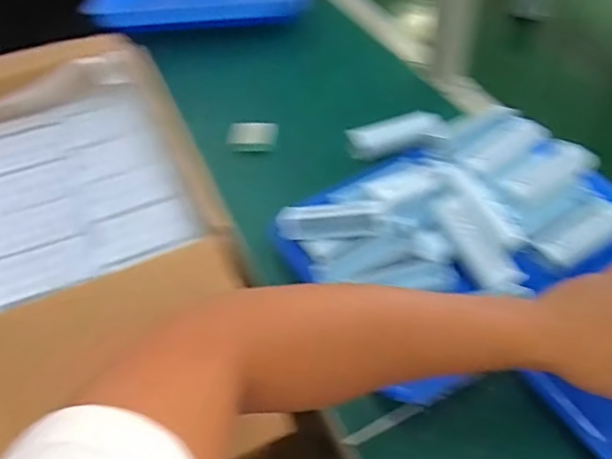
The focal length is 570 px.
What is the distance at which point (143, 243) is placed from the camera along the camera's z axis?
57.8 cm

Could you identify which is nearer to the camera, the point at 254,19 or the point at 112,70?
the point at 112,70

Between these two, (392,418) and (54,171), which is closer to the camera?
(392,418)

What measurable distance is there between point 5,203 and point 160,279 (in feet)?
0.78

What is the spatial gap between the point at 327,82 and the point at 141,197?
1.326 ft

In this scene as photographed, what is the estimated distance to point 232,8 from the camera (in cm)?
89.2

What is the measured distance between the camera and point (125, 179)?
0.63 meters

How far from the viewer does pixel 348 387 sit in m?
0.35

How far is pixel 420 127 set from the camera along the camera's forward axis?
671mm

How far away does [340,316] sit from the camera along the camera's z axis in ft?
1.14

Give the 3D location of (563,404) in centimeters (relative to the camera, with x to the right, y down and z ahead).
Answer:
(21.0, 14.3, 45.2)

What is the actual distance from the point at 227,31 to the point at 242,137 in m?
0.28

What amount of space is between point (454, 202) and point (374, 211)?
0.08 metres

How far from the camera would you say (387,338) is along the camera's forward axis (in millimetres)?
353

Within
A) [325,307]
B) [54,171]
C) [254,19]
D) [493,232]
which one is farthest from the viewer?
[254,19]

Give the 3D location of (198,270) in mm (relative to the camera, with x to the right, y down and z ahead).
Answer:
(-93, 35, 496)

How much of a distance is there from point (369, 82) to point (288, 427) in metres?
0.57

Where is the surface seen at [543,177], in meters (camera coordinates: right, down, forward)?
(0.252, -0.055, 0.590)

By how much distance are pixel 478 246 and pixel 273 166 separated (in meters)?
0.46

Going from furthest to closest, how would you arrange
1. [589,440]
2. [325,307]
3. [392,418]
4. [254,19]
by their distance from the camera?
[254,19] → [392,418] → [589,440] → [325,307]

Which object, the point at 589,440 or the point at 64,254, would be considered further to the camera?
the point at 64,254

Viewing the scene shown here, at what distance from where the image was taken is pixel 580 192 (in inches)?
22.69

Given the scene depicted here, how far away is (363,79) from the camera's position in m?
0.87
